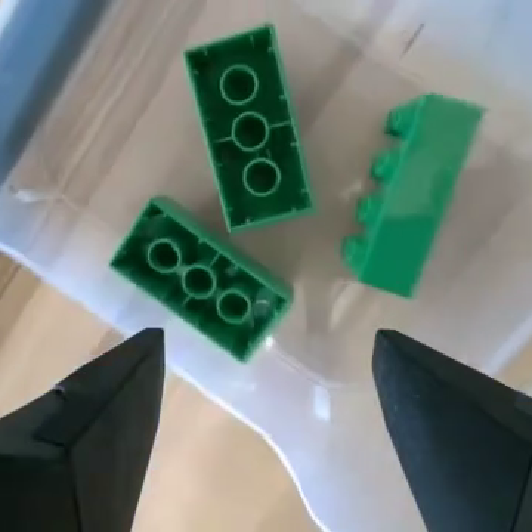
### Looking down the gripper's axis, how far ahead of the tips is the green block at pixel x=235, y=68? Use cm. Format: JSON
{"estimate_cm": 7.9}

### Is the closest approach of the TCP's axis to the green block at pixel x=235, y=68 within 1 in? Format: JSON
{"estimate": false}

